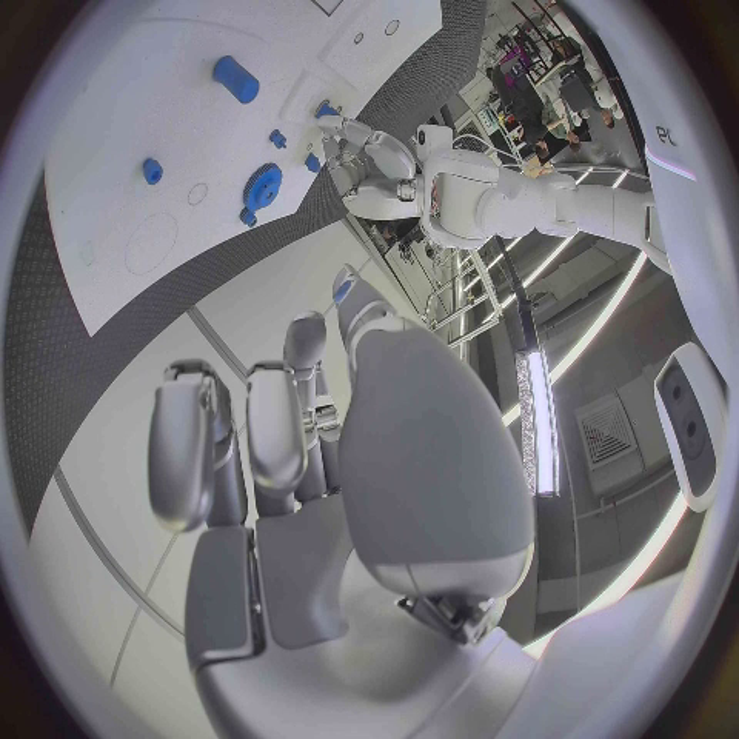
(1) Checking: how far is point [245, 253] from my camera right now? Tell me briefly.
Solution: From the lens, point [245, 253] is about 35.3 centimetres away.
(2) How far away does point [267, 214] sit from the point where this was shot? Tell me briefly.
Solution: The estimated depth of point [267, 214] from the camera is 30.8 centimetres.
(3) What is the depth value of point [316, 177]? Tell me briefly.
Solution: Seen from the camera, point [316, 177] lies at a depth of 34.1 centimetres.
